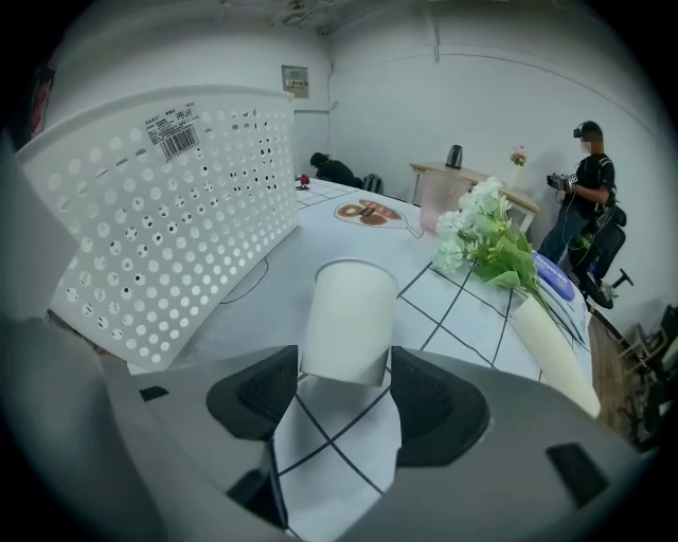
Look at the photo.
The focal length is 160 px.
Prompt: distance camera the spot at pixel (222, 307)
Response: 16.5 cm

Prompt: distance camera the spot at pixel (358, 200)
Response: 39.1 cm

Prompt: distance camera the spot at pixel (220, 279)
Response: 16.5 cm

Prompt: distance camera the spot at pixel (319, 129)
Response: 228.9 cm

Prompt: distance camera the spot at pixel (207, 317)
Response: 15.2 cm

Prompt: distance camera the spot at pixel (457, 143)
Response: 134.4 cm

